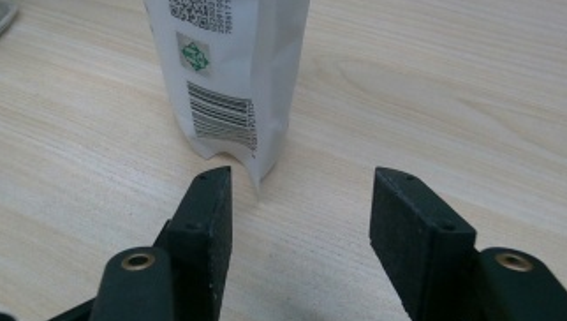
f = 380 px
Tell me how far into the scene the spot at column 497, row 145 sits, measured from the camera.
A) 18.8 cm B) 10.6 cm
A)
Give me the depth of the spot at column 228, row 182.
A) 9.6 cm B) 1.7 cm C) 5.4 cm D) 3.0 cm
A)
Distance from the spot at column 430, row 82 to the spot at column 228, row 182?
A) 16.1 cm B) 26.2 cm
A)
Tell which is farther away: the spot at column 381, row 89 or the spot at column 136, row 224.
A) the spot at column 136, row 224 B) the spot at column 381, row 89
B)
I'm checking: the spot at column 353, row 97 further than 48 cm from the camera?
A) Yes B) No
B)
